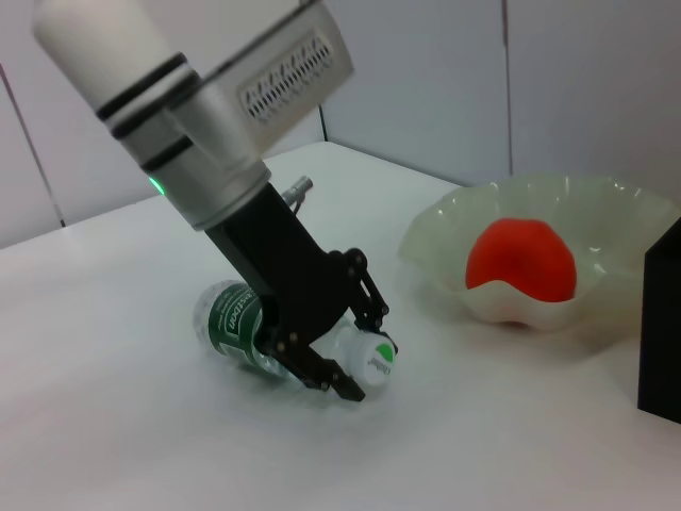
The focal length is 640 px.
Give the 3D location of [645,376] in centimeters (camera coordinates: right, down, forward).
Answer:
(17.9, 7.2, 39.2)

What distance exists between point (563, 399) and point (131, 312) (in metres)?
0.41

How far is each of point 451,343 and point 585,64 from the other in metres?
0.27

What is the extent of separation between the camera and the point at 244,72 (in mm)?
324

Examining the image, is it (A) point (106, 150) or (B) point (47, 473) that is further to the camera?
(A) point (106, 150)

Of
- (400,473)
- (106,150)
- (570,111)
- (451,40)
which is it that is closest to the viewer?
(400,473)

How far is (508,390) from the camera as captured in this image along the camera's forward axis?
0.44m

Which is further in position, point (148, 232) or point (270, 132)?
point (148, 232)

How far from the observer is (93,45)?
0.31 metres

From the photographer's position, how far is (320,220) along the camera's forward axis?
29.38 inches

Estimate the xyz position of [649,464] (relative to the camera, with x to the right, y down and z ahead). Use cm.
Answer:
(17.1, 11.8, 36.8)

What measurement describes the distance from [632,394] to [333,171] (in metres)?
0.55

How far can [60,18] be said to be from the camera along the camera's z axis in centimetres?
30.9

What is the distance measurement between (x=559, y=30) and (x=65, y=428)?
516 mm

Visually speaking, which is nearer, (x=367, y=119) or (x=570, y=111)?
(x=570, y=111)

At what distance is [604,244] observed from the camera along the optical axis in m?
0.56

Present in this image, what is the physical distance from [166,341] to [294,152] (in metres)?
0.49

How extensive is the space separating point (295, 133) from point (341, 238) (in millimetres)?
354

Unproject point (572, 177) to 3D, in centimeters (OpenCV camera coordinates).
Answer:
(20.3, -7.2, 58.5)

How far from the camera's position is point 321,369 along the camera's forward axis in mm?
400

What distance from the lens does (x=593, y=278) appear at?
1.765 feet

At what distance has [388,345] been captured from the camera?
0.44 meters

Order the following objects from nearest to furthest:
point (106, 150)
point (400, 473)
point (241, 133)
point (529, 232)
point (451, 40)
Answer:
point (241, 133)
point (400, 473)
point (529, 232)
point (451, 40)
point (106, 150)
